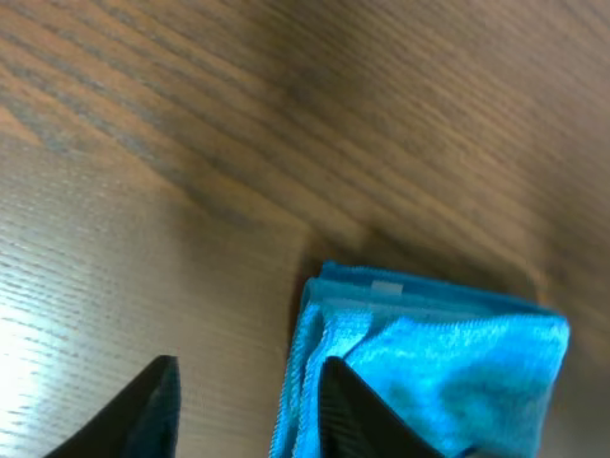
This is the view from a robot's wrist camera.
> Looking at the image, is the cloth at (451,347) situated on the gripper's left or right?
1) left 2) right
2
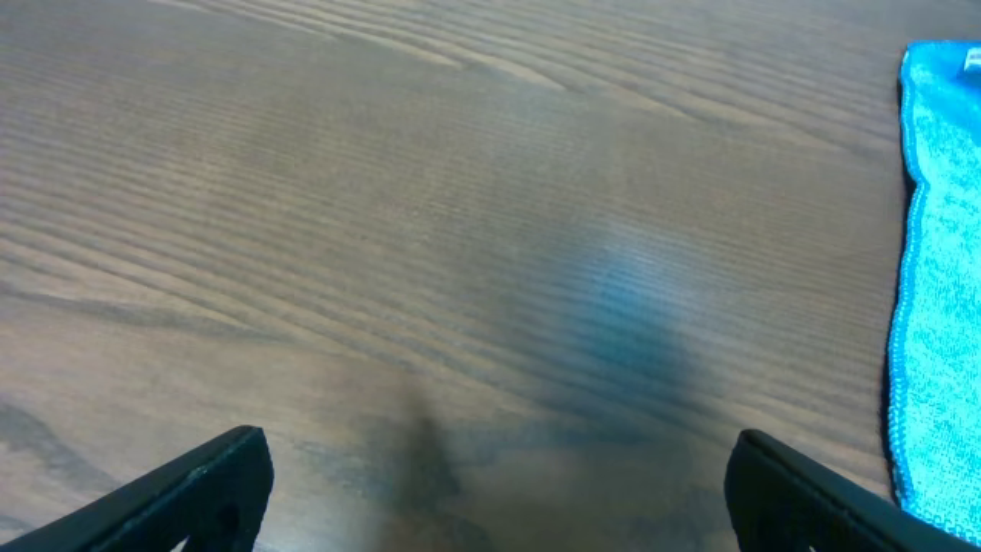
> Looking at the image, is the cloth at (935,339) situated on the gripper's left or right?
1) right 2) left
1
